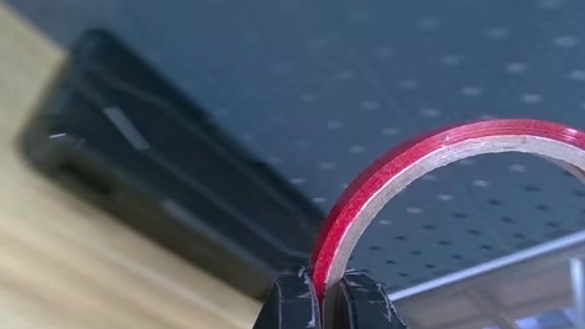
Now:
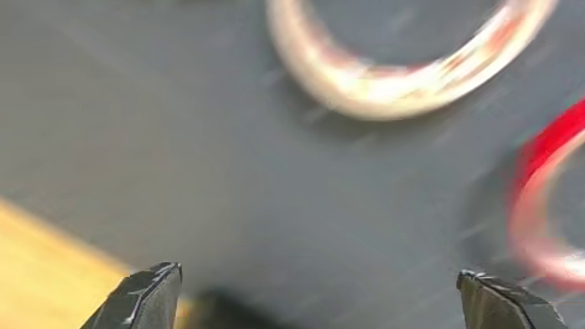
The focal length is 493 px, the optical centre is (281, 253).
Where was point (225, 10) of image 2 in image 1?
out of view
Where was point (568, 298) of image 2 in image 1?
[470, 92]
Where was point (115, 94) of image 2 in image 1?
out of view
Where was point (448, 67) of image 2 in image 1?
out of view
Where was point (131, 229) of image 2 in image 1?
out of view
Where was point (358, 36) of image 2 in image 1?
out of view
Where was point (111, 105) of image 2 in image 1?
out of view
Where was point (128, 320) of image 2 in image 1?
on the gripper
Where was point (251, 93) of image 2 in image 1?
out of view
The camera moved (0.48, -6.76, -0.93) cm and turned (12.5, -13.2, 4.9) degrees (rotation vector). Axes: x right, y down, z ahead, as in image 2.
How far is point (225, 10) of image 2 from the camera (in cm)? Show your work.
Match in image 1: out of view, so can't triangulate
Estimated depth ≈ 18.7 cm
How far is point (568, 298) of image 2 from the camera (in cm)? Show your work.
Match in image 1: (470, 92)
Lens distortion: small
With the camera's turn undone = (470, 92) rotated by (-12.5, 13.2, -4.9) degrees = (589, 172)
Disparity in y = 172 - 298 = -126 px
Pixels from centre = 172 - 253 = -81 px
Depth = (focal length · move down - pixels from centre · move ahead) / disparity = (493 · (-6.76) - (-81) · (-0.93)) / (-126) = (-3332.68 - 75.33) / (-126) = -3408.01 / (-126) = 27.0 cm
